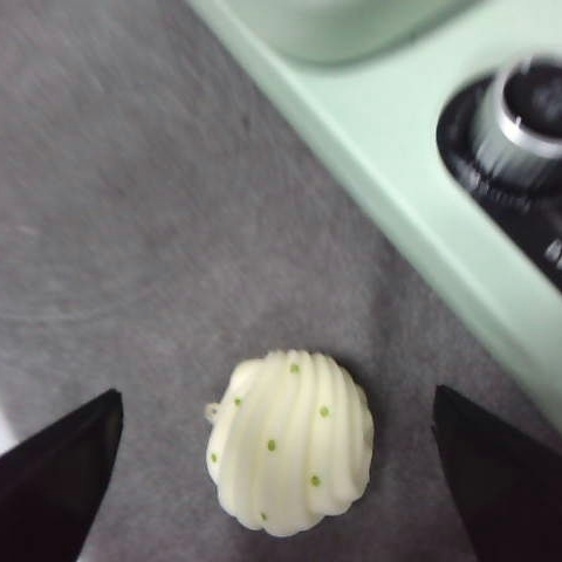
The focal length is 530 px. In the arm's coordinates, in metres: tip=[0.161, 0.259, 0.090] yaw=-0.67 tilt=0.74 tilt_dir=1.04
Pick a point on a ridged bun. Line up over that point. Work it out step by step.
Ridged bun: pixel (292, 440)
Going straight down, the gripper lands at: (294, 423)
Error right in the image ≈ -0.001 m
Error up in the image ≈ -0.006 m
Image right, in the arm's axes = (cos(yaw), sin(yaw)) = (cos(-0.67), sin(-0.67)) = (0.784, -0.621)
Image up, in the arm's axes = (-sin(yaw), cos(yaw)) = (0.621, 0.784)
Move = error right × image right + error up × image up = -0.001 × (0.784, -0.621) + (-0.006) × (0.621, 0.784) = (-0.005, -0.004) m
Goal = tip + move = (0.161, 0.259) + (-0.005, -0.004) = (0.156, 0.255) m
Length of the move = √((-0.005)² + (-0.004)²) = 0.006 m
Lined up before the move (within 0.02 m)? 0.006 < 0.02, so yes
